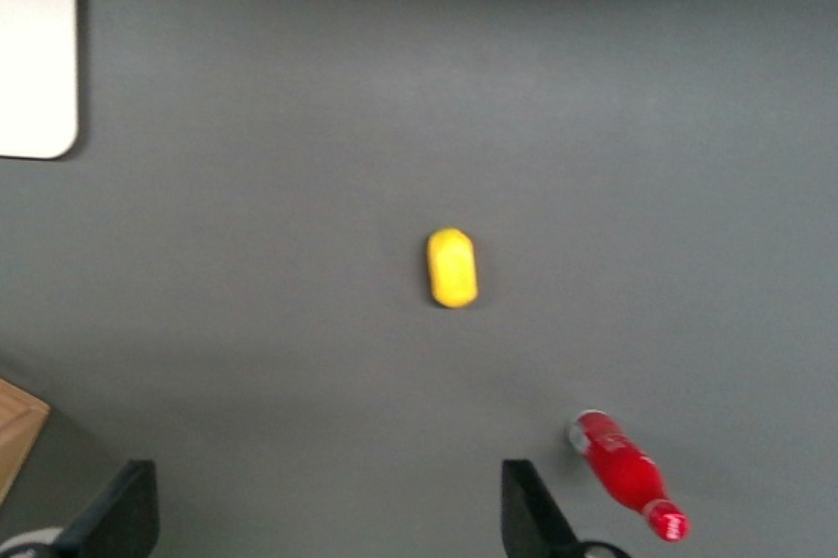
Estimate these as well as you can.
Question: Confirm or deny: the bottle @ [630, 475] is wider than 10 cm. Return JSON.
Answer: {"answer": false}

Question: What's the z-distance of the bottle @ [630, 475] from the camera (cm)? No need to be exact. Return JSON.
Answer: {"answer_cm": 53}

